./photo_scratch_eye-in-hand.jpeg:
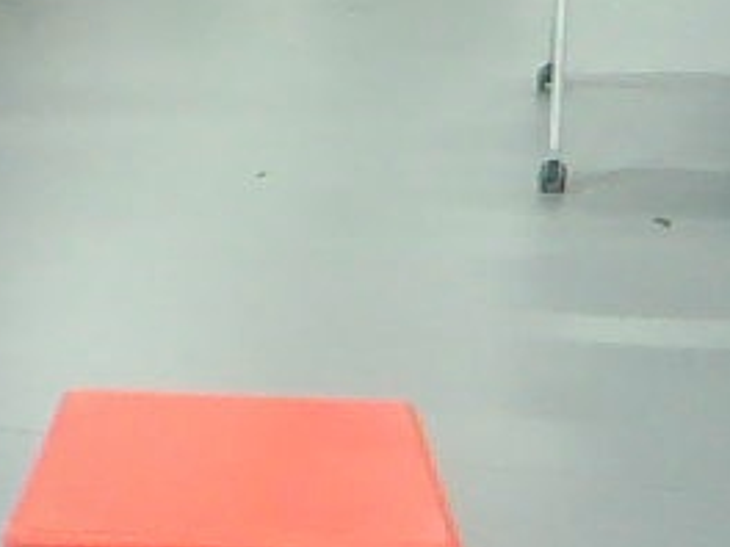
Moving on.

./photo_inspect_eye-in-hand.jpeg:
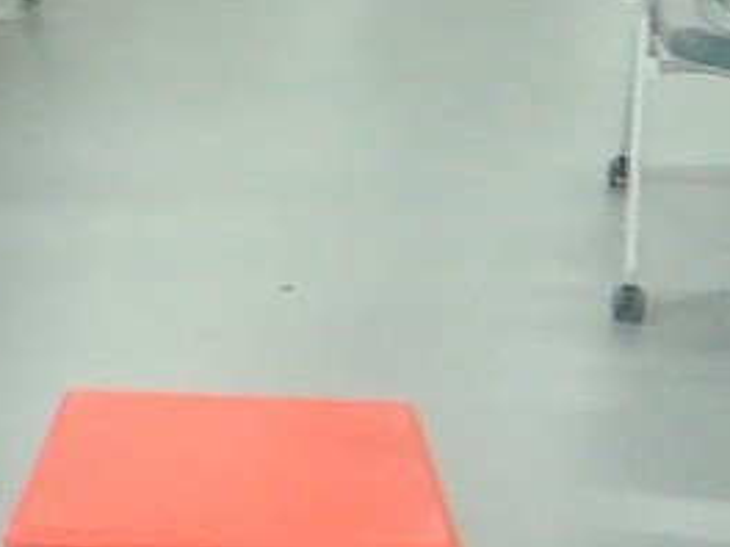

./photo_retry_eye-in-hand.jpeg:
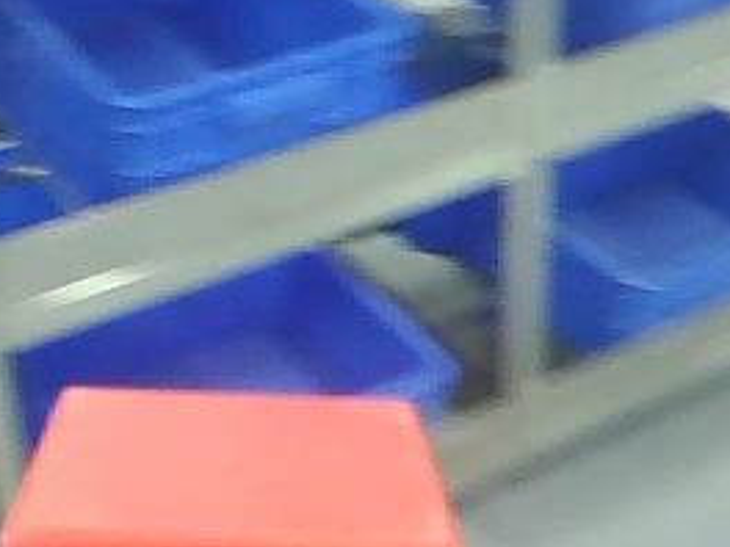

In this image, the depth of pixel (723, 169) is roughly 2.0 meters.
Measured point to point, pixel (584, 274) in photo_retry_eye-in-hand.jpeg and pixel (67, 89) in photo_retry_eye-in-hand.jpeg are 0.7 meters apart.
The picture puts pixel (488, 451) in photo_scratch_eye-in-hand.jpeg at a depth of 1.8 meters.
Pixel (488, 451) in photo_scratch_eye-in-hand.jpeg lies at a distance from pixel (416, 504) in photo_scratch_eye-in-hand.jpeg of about 1.7 meters.
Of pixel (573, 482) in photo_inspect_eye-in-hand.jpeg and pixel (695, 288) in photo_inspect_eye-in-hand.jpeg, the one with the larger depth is pixel (695, 288) in photo_inspect_eye-in-hand.jpeg.
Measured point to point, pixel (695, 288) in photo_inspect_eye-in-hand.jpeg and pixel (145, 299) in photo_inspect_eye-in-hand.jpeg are 0.9 meters apart.
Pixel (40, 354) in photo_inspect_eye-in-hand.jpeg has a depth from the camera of 2.1 meters.
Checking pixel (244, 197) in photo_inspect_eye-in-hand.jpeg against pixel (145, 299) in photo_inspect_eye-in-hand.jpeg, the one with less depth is pixel (145, 299) in photo_inspect_eye-in-hand.jpeg.
